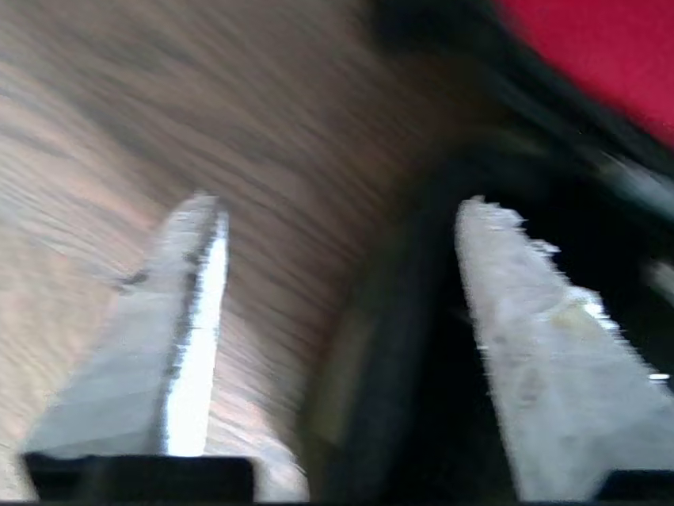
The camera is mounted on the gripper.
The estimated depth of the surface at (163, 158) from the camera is 22 cm.
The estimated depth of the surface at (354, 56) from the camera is 22 cm.
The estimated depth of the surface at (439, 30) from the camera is 22 cm.
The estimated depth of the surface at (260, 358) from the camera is 29 cm.
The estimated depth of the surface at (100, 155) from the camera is 22 cm.
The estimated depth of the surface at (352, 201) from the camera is 25 cm.
